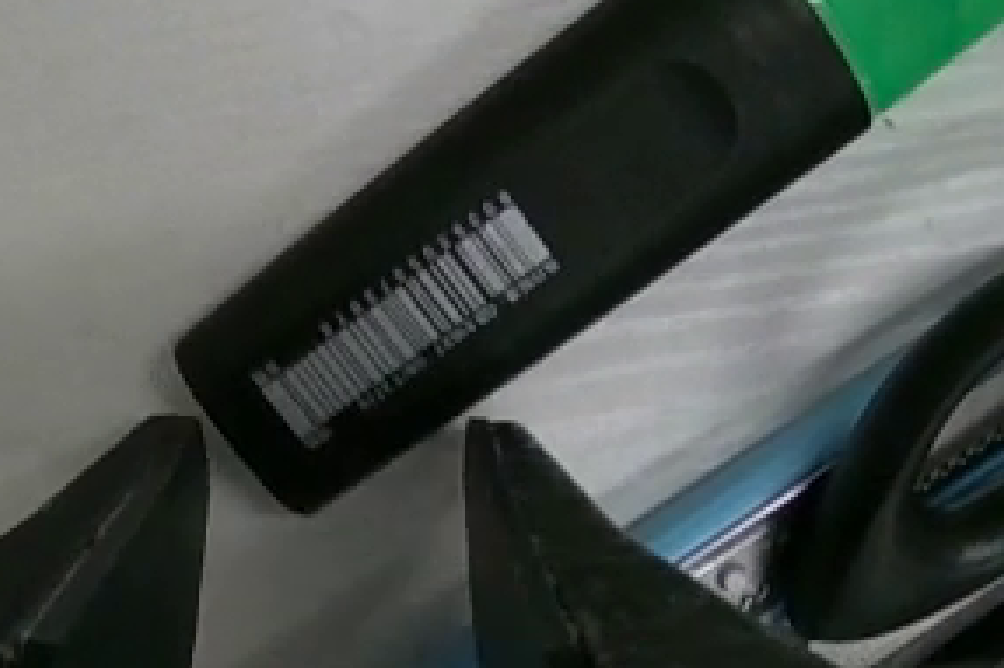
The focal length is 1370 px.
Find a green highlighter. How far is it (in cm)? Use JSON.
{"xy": [750, 50], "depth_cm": 13.3}
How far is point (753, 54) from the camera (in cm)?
13.3
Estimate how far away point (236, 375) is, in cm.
14.2
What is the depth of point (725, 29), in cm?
13.3
